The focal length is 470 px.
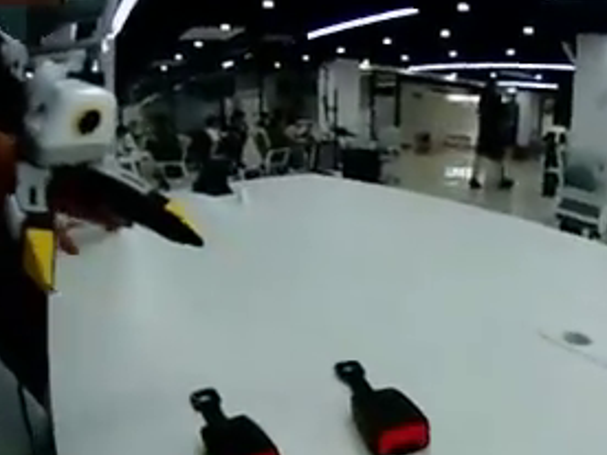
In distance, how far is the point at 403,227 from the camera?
1.103m

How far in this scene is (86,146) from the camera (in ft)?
1.177

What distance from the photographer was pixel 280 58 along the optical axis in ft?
21.394

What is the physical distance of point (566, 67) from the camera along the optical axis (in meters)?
5.214

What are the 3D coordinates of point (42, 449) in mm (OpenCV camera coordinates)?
(-264, 193, 363)

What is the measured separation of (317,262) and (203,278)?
209 millimetres

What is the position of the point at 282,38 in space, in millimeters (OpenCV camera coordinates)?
(-385, -2813, 6475)

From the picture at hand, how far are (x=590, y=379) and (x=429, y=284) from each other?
324 mm

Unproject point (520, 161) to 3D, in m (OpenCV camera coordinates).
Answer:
(2.719, -0.957, 5.505)

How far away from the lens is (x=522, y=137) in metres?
5.602

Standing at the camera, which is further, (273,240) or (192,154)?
(192,154)

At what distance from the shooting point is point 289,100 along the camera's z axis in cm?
657.2

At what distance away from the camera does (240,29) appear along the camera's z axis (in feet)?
21.112

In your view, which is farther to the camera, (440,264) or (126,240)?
(126,240)

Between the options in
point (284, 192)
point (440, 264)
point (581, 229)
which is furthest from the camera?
point (581, 229)

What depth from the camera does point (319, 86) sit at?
21.303 feet

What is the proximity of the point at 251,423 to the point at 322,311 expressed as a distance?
290 millimetres

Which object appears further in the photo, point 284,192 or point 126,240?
point 284,192

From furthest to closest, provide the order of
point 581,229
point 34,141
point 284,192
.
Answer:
point 581,229
point 284,192
point 34,141

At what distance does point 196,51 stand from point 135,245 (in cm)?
613.4

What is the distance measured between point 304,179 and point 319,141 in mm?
4411

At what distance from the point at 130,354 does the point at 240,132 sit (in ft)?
20.020

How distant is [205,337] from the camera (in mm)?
568
